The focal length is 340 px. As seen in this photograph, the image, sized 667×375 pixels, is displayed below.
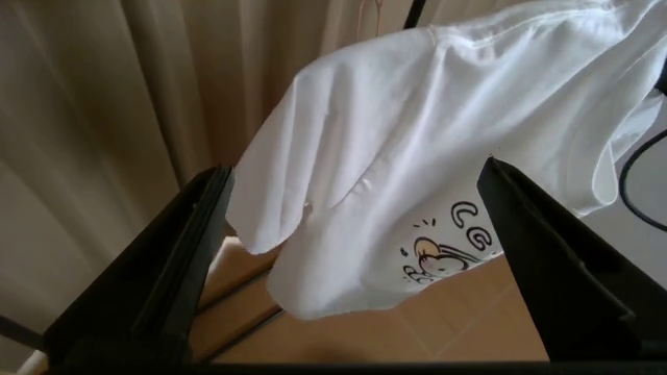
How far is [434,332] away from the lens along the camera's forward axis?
1312mm

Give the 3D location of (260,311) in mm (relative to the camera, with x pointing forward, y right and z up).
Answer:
(1269, -261, -465)

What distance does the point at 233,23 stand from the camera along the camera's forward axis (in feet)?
2.04

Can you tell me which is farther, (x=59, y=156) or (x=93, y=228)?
(x=93, y=228)

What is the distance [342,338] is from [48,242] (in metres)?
0.95

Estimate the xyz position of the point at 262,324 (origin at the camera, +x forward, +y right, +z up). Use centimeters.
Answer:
(124.1, -24.7, -50.0)

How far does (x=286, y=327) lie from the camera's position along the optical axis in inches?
49.26

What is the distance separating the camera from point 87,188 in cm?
71.3

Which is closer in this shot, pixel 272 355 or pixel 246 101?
pixel 246 101

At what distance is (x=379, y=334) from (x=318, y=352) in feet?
0.80

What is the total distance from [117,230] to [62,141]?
0.34 metres

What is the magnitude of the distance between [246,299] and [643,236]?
1.48 meters

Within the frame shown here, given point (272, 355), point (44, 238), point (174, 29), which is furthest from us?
point (272, 355)

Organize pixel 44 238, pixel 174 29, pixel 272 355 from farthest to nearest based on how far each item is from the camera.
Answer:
pixel 272 355
pixel 44 238
pixel 174 29

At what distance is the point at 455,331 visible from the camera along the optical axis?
4.352 ft

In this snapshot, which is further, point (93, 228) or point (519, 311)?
point (519, 311)

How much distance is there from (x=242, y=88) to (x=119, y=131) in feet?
0.85

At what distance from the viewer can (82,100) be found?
1.879 ft

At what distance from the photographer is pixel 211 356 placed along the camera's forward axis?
1141 millimetres

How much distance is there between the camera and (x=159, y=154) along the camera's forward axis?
2.484 feet

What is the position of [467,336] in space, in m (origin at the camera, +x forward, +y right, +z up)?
(1.318, 0.541, -0.583)

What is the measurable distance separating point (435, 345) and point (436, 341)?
0.02m

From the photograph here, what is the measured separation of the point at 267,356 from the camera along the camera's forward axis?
3.847 feet
